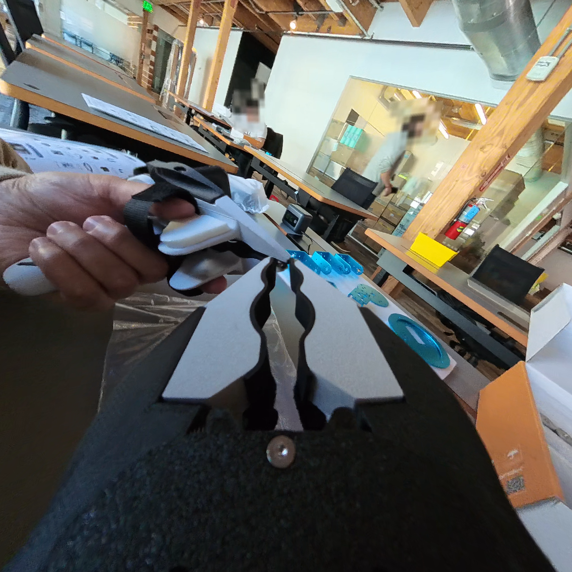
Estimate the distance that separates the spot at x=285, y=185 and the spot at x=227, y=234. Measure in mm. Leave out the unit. 1908
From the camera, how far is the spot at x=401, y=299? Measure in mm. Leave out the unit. 3003
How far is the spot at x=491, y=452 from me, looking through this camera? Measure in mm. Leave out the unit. 259
